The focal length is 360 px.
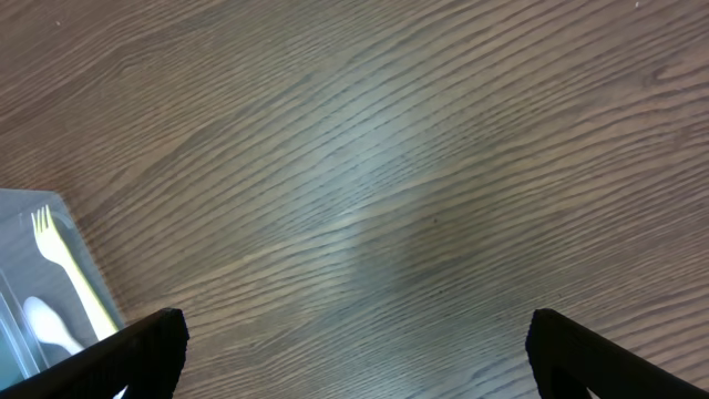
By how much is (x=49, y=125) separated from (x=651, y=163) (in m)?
0.525

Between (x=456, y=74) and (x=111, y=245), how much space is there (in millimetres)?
344

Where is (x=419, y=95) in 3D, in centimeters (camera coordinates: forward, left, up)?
(29.7, -5.6, 8.4)

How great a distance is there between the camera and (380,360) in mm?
308

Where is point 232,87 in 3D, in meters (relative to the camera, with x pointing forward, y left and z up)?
(0.314, 0.105, 0.097)

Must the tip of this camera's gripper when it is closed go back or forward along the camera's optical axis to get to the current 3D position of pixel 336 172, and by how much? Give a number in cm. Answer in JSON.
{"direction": "forward", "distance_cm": 21.2}

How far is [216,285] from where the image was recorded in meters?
0.322

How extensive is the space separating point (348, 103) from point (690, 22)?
0.268 metres

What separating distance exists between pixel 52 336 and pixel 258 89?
307 mm

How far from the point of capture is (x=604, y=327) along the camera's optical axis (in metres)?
0.286

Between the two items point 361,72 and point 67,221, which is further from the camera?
point 67,221

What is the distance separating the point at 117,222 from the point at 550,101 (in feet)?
1.283

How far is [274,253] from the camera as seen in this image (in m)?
0.315

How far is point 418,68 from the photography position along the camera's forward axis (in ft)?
0.972

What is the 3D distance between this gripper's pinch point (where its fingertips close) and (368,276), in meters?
0.215

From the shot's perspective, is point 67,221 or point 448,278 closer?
point 448,278

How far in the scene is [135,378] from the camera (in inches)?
3.00

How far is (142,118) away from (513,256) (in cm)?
34.6

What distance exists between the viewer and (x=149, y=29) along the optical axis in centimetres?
32.1

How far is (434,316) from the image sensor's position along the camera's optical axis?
11.86 inches

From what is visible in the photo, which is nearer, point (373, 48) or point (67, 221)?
point (373, 48)

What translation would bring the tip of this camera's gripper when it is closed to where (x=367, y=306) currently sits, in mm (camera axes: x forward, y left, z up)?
(213, -14, -58)

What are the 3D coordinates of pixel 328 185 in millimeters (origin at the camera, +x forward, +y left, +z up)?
(308, 20, 10)

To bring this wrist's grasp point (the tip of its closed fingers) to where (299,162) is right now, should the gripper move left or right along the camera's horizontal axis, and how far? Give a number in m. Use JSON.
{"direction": "left", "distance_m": 0.044}

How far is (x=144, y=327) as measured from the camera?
79 millimetres
